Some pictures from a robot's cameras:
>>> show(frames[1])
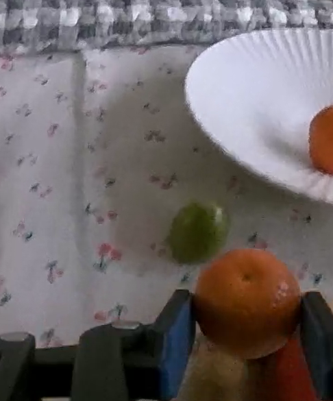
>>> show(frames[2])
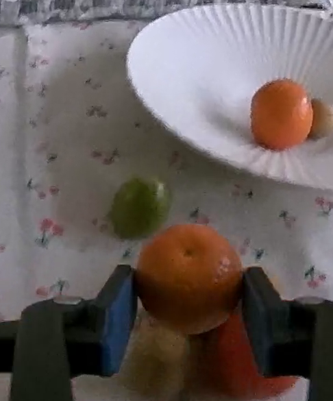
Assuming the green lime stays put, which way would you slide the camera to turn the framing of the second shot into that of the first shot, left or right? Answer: left
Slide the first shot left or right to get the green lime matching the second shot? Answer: left
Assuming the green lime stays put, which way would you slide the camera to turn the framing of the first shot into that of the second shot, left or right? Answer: right
